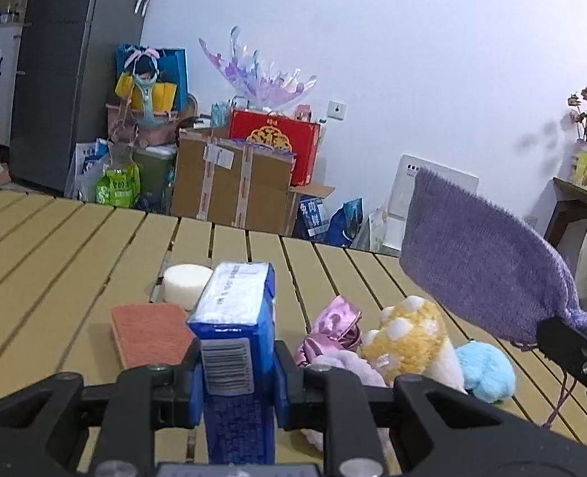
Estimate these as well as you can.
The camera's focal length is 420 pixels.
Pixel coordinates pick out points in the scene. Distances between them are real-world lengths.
<question>Can you estimate how far the spot at pixel 172,50 is from the spot at pixel 111,178? Roughly is fine.</question>
<answer>I'd say 0.8 metres.</answer>
<question>Determine the distance from the spot at pixel 24,130 to the spot at pixel 309,233. Roughly is fine.</question>
<answer>About 1.7 metres.</answer>
<question>How far would I have to move to get from the spot at pixel 180,74 to the spot at pixel 485,59 in a straight line? Roughly is fine.</question>
<answer>Looks like 1.6 metres.</answer>
<question>Along the viewing direction, how far away is the spot at pixel 309,233? Roughly is fine.</question>
<answer>Depth: 2.1 metres.</answer>
<question>Give me the range from the camera to the spot at pixel 227,114. Roughly is fine.</question>
<answer>Somewhere near 2.0 metres.</answer>
